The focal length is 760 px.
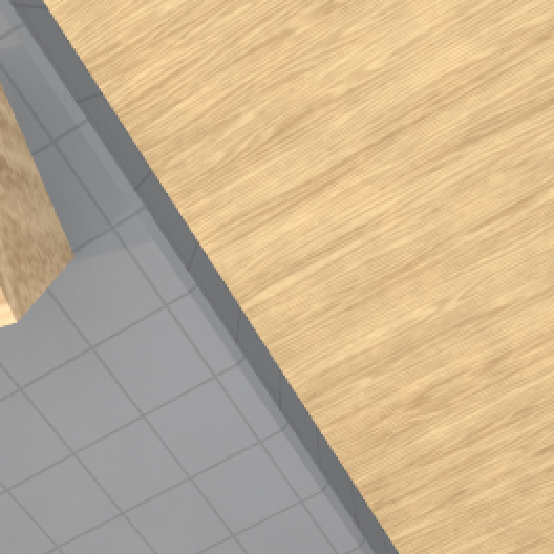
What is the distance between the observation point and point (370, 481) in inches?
46.44

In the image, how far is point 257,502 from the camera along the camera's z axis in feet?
0.620

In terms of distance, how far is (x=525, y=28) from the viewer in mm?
988

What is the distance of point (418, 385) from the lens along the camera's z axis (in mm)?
1130

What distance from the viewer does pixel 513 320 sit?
110.0cm

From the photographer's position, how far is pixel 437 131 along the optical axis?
1024mm

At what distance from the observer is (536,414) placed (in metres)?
1.145
